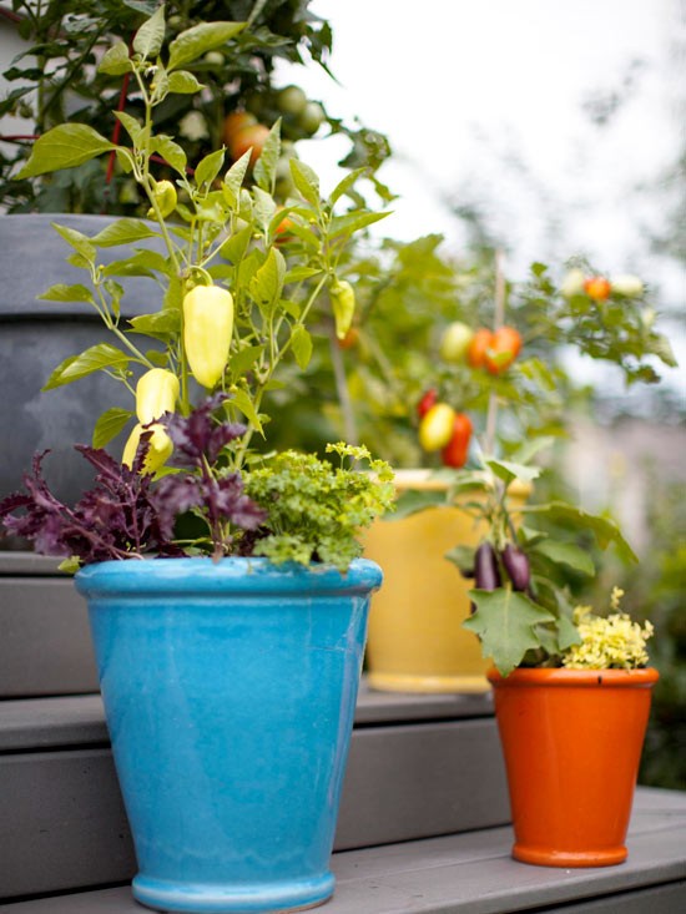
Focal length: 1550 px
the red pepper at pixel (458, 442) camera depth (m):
2.10
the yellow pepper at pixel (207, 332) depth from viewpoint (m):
1.36
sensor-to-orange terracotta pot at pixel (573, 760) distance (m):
1.56
